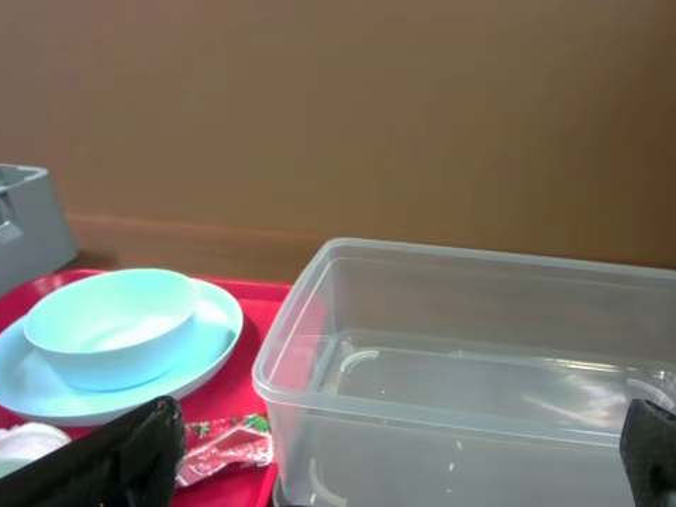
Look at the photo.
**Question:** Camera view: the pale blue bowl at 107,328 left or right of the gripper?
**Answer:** My answer: left.

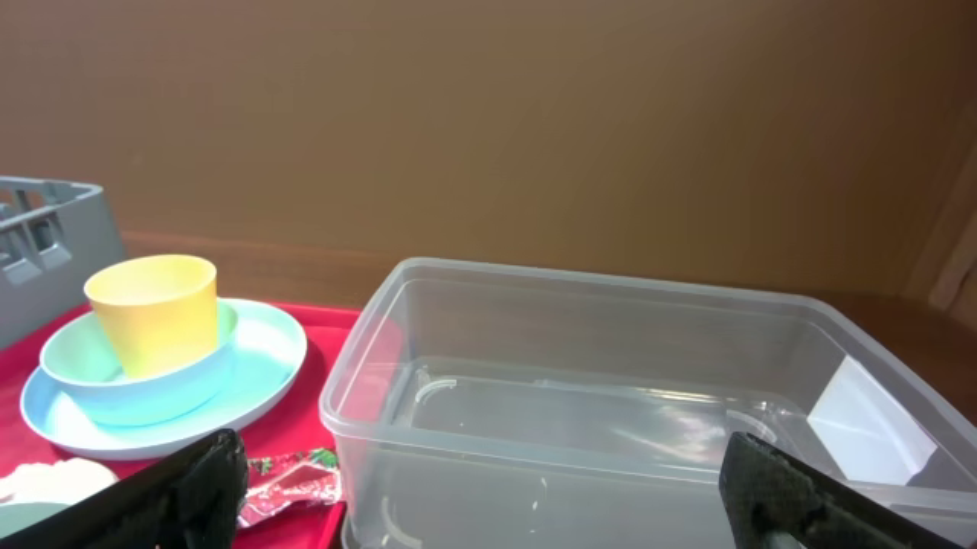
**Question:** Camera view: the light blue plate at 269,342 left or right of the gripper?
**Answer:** My answer: left.

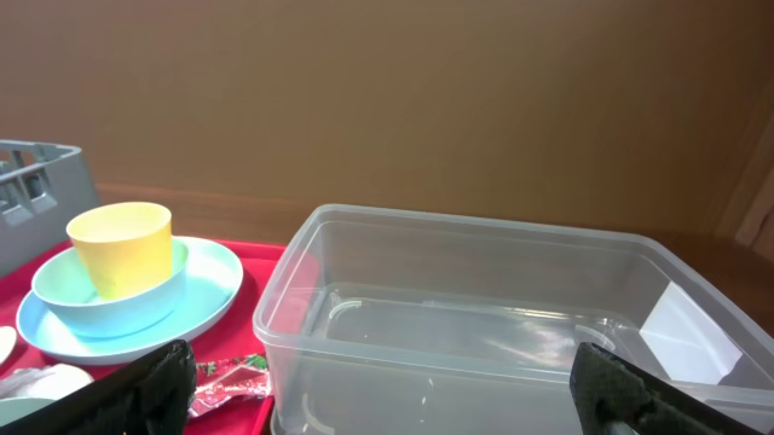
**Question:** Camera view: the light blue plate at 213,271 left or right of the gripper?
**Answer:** My answer: left.

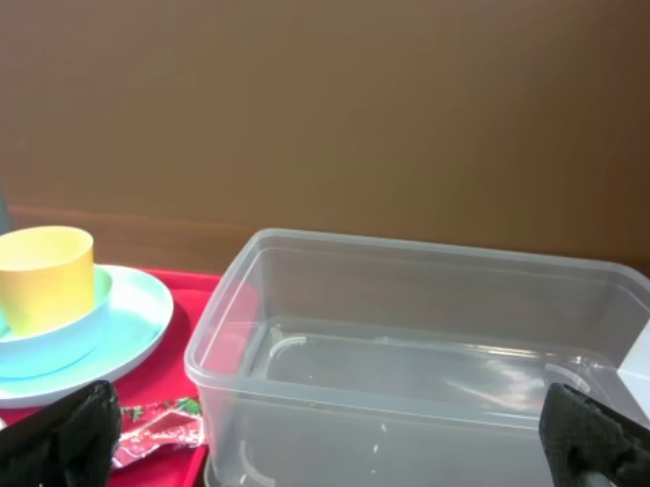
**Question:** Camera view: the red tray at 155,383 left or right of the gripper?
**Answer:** My answer: left.

